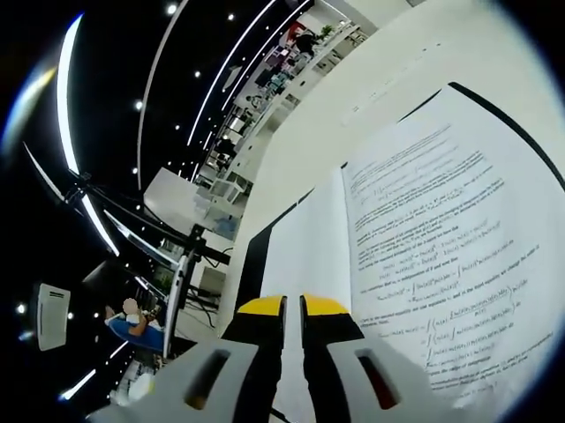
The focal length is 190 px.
the point at (x=335, y=136) → the blank page located at (x=305, y=248) length - 8.5 inches
pixel of the printed page - (x=432, y=239)
